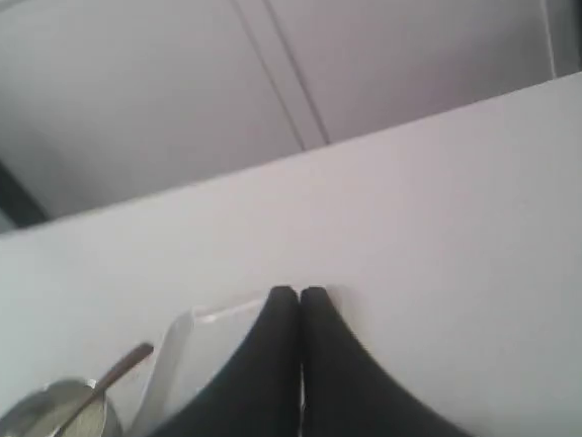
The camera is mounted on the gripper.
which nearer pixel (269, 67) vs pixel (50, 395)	pixel (50, 395)
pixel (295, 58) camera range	85 cm
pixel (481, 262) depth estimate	49 cm
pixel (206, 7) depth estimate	81 cm
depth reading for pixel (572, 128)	59 cm
